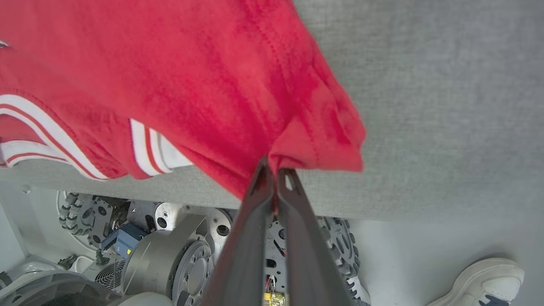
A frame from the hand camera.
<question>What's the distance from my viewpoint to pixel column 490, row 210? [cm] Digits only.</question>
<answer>13.4</answer>
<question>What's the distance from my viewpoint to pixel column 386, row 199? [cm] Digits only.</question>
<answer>14.4</answer>
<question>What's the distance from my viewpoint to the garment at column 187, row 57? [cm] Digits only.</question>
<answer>11.3</answer>
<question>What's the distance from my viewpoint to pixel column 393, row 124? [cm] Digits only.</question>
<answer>12.4</answer>
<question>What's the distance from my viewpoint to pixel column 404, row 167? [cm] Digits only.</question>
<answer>13.3</answer>
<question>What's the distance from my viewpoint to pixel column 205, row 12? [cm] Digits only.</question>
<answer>10.1</answer>
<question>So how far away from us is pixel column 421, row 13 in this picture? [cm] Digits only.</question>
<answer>10.0</answer>
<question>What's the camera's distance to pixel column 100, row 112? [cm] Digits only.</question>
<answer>14.8</answer>
